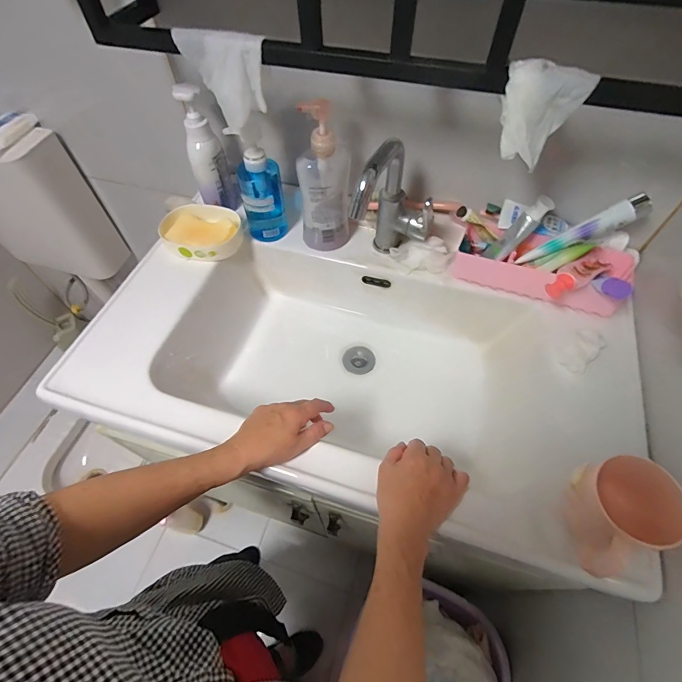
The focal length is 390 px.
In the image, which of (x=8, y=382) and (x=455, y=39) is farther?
(x=8, y=382)

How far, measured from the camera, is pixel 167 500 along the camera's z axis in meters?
0.393

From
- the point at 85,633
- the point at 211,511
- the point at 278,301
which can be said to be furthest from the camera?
the point at 211,511

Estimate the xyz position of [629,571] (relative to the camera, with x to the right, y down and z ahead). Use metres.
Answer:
(0.300, 0.240, 0.402)

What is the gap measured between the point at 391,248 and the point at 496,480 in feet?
1.310

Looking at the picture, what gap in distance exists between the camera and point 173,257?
669 millimetres

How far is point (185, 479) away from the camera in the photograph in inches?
15.73

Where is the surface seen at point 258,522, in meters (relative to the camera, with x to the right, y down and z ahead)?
(-0.263, 0.577, 1.225)

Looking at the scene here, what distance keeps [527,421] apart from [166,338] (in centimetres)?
54.3

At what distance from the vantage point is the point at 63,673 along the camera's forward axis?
20.5cm

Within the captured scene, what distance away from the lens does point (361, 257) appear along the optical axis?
2.267ft

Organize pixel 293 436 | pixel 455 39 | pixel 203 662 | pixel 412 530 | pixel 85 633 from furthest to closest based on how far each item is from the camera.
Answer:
pixel 455 39 → pixel 293 436 → pixel 412 530 → pixel 203 662 → pixel 85 633

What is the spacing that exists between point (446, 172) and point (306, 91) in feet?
0.810

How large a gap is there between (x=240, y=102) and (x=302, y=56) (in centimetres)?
10.1

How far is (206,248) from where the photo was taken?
25.46 inches

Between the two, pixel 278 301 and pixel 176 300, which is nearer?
pixel 176 300

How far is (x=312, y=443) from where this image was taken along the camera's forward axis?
0.488m

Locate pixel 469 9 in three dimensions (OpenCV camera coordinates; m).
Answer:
(0.171, -0.441, 0.513)

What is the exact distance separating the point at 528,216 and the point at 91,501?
0.637 metres

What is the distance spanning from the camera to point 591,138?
0.546 metres

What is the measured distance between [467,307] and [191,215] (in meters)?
0.516

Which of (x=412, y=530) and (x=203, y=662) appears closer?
(x=203, y=662)

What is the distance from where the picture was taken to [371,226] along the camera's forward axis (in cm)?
73.4
